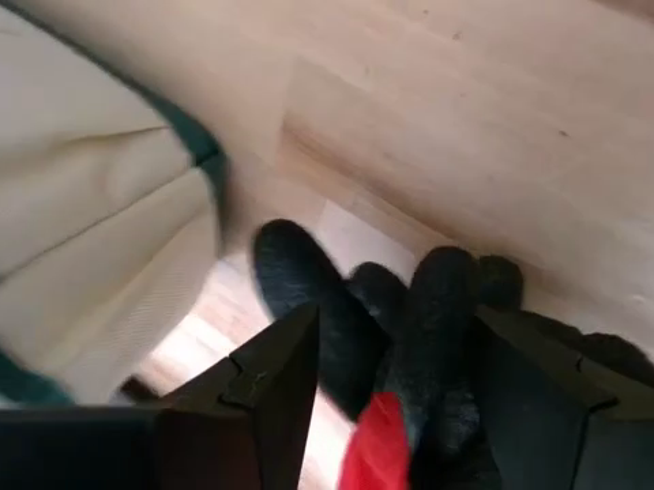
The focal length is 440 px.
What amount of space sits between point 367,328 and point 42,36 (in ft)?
0.556

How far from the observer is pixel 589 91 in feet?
0.345

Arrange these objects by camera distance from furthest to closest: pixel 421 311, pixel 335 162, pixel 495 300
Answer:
pixel 335 162, pixel 495 300, pixel 421 311

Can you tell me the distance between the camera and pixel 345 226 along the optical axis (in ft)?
0.561

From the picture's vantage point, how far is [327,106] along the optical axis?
0.489ft

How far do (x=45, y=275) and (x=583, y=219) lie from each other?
0.154 meters

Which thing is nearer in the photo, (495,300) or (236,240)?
(495,300)

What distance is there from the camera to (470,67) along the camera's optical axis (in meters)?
0.118

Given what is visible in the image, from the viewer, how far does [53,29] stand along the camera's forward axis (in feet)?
0.688

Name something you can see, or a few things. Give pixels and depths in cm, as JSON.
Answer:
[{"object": "gloves", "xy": [420, 357], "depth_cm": 10.0}]

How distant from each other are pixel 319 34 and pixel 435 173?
2.22 inches

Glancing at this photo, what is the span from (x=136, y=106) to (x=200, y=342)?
6.70 inches

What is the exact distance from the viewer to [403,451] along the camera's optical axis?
0.324 ft

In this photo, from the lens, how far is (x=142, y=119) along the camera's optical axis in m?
0.166

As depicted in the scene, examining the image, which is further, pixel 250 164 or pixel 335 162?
pixel 250 164

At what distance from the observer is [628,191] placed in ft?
0.365

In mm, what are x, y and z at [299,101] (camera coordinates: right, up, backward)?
(-9, 50, -154)

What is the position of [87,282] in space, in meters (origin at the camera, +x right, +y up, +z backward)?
(-0.072, -0.011, -0.137)
